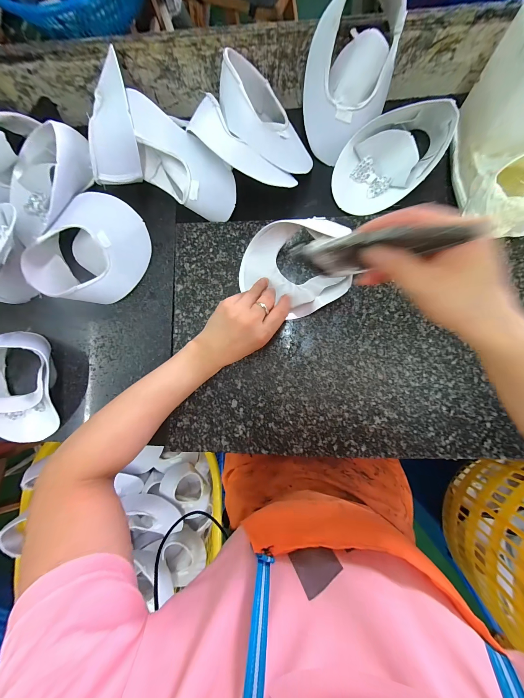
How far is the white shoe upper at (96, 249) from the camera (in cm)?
35.3
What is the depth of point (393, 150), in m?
0.33
